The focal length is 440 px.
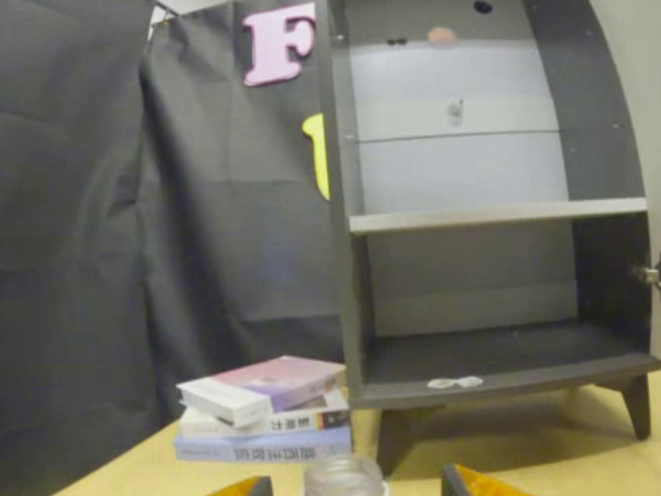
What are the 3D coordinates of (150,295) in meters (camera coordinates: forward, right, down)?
(1.063, -0.478, 0.142)

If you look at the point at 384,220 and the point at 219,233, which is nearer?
the point at 384,220

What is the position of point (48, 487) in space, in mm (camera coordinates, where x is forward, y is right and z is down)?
(655, -636, 600)

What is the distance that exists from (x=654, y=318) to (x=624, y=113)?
0.294m

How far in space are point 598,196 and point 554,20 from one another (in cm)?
36.2

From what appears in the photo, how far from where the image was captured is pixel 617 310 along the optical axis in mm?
498

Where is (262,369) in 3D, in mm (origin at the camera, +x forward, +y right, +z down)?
(680, -115, 228)

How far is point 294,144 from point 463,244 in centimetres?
61.9

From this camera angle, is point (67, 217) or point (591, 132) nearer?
point (591, 132)

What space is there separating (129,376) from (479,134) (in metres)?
0.992

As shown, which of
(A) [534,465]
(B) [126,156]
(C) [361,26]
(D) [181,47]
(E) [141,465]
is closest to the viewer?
(A) [534,465]

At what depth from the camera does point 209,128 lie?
3.768 ft

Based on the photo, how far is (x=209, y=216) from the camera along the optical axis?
1065 millimetres

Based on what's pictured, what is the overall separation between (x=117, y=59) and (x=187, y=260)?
760mm

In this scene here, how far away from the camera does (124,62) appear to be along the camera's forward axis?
112.6 cm

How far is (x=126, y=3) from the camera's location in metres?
1.142

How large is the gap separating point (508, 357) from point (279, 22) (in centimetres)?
131.1

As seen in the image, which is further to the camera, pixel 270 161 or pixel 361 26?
pixel 270 161

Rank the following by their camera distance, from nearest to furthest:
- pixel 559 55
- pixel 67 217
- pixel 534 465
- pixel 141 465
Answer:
1. pixel 534 465
2. pixel 141 465
3. pixel 559 55
4. pixel 67 217

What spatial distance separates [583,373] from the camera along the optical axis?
1.308ft

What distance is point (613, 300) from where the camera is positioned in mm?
511

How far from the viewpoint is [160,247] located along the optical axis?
108.9 cm

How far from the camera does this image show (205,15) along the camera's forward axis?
50.39 inches
